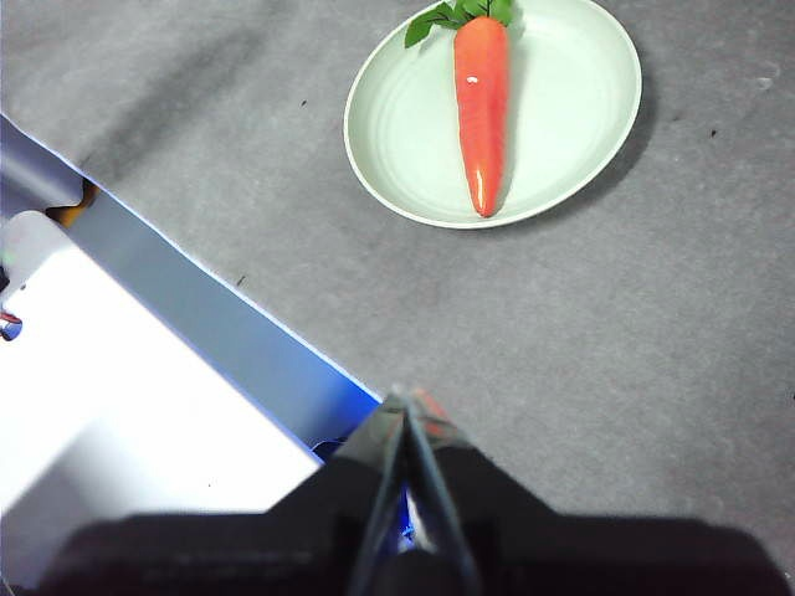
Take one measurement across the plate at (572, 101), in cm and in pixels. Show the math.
Real span: about 19.8 cm
Opposite edges: (344, 143), (641, 89)
Span in pixels = sqrt((641 - 344)^2 + (143 - 89)^2) = 302 px
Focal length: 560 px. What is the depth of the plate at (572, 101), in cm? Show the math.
Depth = focal length * real span / span in pixels = 560 * 19.8 / 302 = 36.7 cm
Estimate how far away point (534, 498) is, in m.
0.085
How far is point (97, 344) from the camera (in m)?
0.422
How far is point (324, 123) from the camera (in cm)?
44.4
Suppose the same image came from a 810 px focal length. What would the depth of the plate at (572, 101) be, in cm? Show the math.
Depth = focal length * real span / span in pixels = 810 * 19.8 / 302 = 53.1 cm
